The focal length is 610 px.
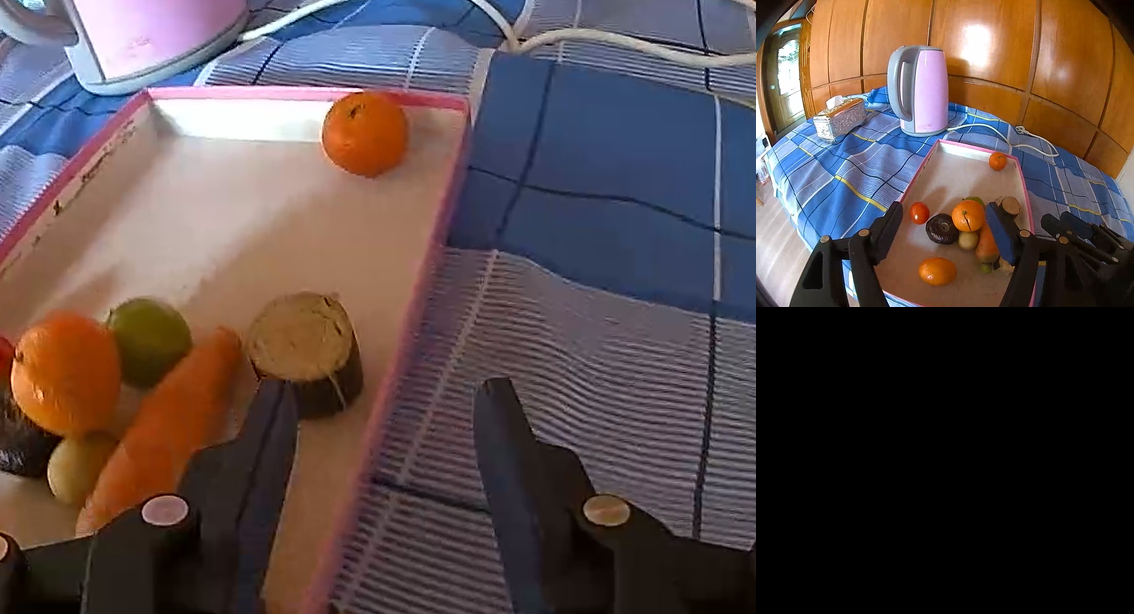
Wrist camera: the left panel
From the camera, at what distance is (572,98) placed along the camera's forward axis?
0.293 m

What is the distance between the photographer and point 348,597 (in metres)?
0.159

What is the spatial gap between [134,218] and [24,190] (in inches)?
4.18

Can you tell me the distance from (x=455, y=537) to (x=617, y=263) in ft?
0.421

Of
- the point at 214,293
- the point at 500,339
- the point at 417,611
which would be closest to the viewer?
the point at 417,611

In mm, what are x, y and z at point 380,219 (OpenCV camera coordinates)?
(1, -36, 254)

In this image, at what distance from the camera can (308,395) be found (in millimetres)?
187

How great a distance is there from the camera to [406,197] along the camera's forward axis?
0.260m

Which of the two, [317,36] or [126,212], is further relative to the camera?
[317,36]

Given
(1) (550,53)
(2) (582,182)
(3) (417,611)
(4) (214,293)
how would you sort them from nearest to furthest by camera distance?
1. (3) (417,611)
2. (4) (214,293)
3. (2) (582,182)
4. (1) (550,53)

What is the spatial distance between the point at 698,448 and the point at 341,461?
0.115m

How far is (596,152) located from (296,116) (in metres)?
0.148

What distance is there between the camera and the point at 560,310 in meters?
0.220

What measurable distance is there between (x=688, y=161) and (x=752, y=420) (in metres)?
0.140

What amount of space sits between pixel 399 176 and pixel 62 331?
0.531ft

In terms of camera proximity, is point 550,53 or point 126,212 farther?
point 550,53

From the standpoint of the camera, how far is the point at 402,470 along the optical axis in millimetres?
185

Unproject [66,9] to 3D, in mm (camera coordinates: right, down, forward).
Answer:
(-203, -185, 320)

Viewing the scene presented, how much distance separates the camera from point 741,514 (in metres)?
0.158

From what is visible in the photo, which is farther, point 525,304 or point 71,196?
point 71,196

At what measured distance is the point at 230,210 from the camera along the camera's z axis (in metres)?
0.272

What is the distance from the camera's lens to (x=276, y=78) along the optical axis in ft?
1.104

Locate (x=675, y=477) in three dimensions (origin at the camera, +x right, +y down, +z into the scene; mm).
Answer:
(92, 56, 171)
